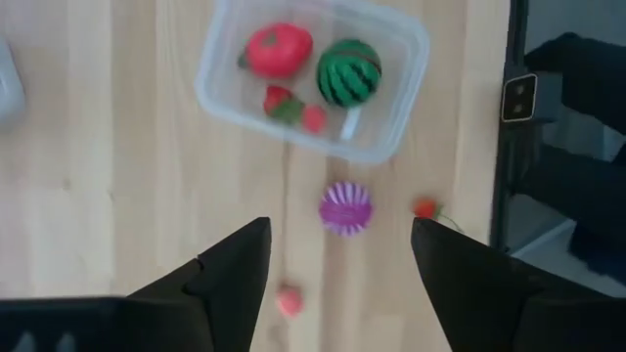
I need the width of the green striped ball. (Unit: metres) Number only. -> 0.061
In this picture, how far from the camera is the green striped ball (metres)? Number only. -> 0.286
